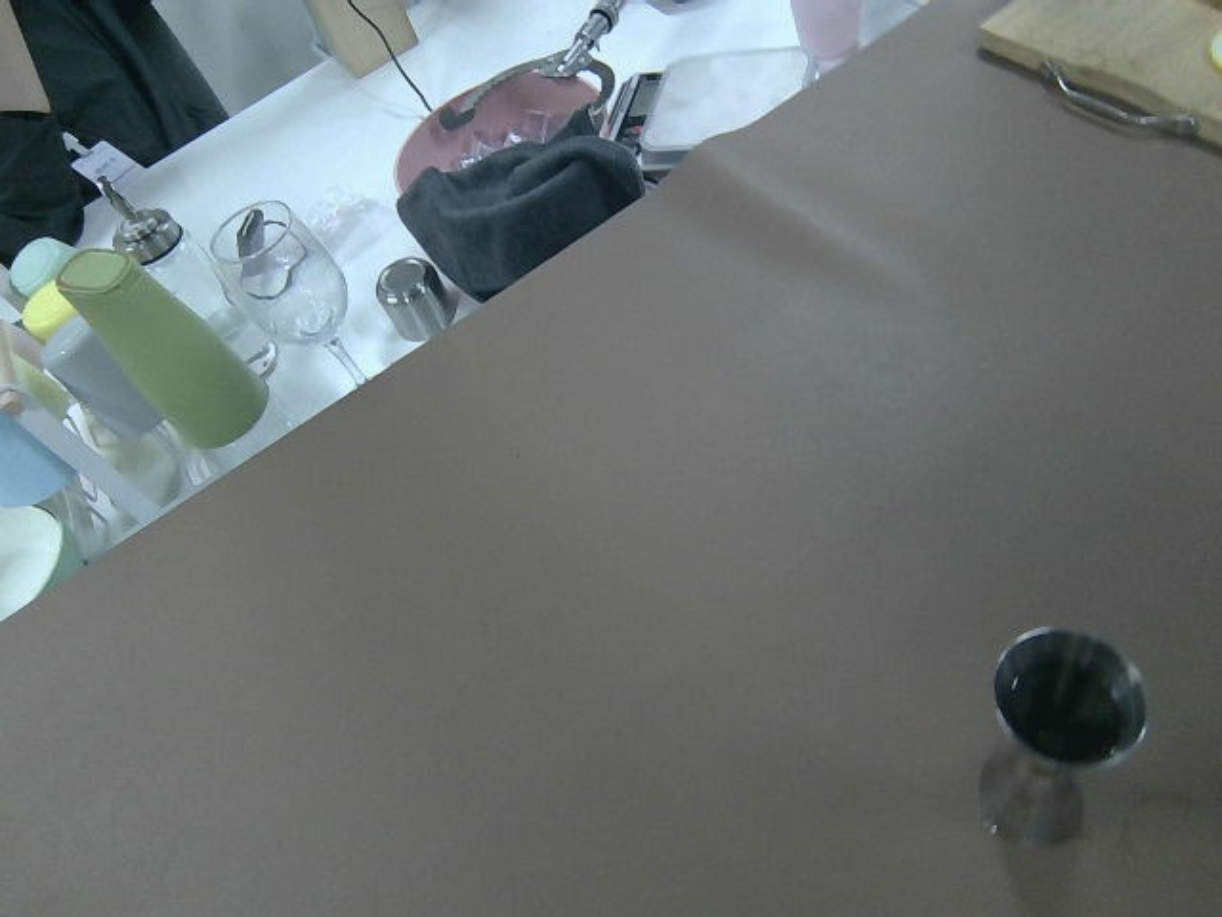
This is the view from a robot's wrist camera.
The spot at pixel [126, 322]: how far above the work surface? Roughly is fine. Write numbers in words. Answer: four inches
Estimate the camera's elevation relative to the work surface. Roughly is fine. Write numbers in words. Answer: seventeen inches
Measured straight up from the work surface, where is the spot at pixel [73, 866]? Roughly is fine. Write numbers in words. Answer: zero inches
